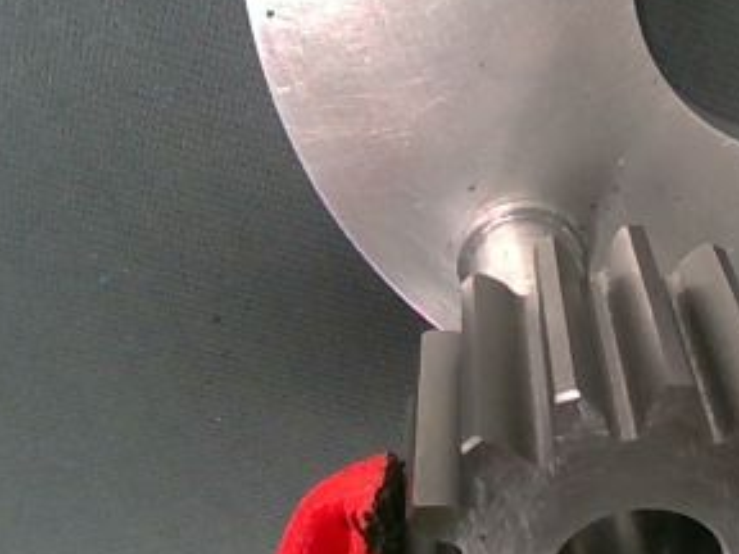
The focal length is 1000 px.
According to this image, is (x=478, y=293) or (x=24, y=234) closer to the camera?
(x=478, y=293)

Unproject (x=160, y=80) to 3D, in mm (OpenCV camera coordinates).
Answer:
(-25, -24, 124)

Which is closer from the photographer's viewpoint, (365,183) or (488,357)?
(488,357)

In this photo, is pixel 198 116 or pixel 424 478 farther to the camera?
pixel 198 116

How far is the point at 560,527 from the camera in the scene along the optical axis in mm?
81

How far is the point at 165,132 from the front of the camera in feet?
0.418

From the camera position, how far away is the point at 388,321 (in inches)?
5.48

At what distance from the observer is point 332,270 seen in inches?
5.34

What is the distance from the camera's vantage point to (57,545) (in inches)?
6.36

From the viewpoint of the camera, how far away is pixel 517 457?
78mm

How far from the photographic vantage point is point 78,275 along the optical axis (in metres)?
0.138

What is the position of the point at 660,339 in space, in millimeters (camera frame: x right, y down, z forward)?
(23, 5, 78)

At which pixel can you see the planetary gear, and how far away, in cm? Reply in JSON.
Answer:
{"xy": [624, 498], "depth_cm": 7.9}

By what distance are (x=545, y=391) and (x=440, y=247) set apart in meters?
0.047

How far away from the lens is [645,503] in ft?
0.260

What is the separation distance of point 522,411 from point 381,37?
0.051 metres

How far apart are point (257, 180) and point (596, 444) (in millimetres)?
67
